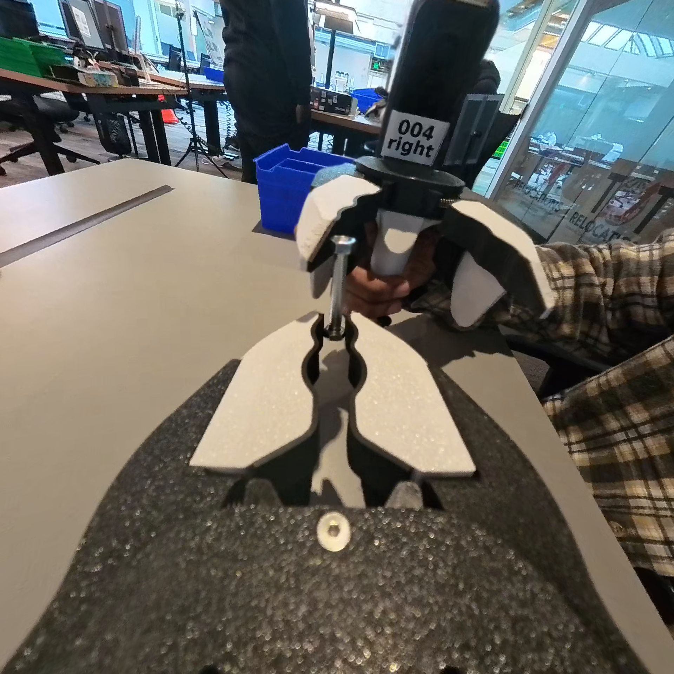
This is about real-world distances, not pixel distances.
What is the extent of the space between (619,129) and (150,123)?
4.038 meters

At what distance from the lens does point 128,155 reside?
2.895 metres

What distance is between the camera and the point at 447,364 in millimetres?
310

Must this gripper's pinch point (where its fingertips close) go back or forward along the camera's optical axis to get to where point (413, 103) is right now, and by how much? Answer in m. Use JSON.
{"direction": "forward", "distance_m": 0.030}

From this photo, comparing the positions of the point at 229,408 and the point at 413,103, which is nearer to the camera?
the point at 229,408

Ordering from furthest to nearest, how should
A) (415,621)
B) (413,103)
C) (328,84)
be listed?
(328,84)
(413,103)
(415,621)

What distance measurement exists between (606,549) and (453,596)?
24.7cm

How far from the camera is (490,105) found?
1413mm

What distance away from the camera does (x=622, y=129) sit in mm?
2324

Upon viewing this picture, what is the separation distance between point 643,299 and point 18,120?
3461 millimetres

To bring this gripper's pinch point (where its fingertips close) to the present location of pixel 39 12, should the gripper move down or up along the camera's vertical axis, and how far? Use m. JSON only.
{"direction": "up", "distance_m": 5.102}

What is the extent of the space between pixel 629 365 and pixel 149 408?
1.494 ft

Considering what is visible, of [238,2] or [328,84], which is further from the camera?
[328,84]

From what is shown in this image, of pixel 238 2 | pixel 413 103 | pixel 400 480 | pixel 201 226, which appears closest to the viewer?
pixel 400 480

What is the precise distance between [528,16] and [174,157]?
4991mm

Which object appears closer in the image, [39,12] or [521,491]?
[521,491]

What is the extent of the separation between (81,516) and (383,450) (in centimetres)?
19.2

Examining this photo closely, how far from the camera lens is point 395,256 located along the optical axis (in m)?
0.193

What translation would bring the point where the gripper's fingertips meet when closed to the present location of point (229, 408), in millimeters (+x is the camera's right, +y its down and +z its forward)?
(-29, 29, -67)

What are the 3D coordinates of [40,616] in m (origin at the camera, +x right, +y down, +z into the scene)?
(-0.135, 0.127, 0.128)

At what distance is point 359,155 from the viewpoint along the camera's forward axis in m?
1.796

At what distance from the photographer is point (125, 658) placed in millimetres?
37

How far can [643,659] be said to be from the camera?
6.01 inches

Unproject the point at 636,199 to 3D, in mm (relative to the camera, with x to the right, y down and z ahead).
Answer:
(2146, -986, 2023)

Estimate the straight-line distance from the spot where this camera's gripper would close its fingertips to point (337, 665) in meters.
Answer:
0.119

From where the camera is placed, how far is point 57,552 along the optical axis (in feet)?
0.475

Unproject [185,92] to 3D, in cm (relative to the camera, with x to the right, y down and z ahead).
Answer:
(-127.8, -206.3, 238.6)
